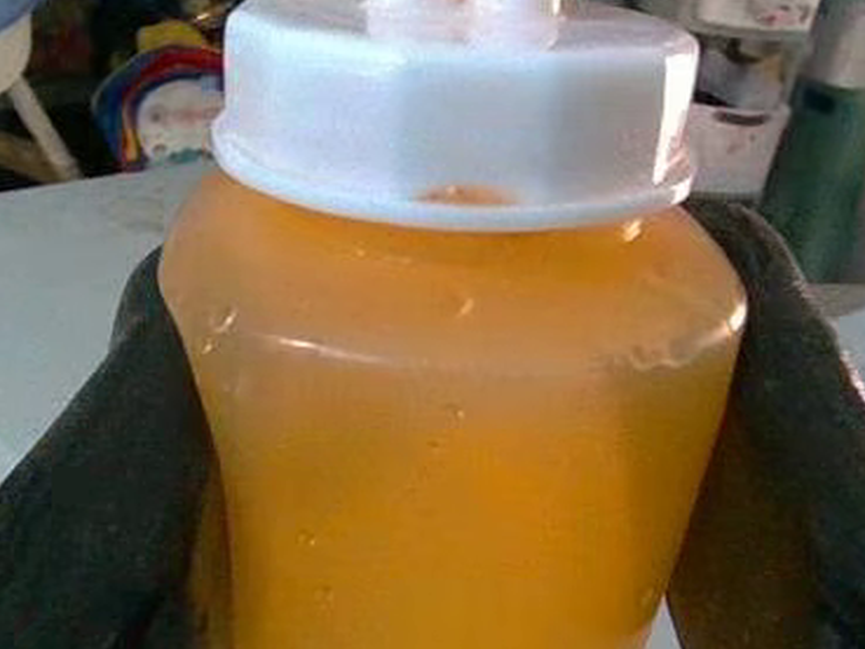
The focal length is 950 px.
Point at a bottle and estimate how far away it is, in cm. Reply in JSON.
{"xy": [491, 427], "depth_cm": 6.0}
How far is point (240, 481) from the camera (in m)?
0.06
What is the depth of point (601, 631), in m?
0.07
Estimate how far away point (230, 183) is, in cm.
7.0
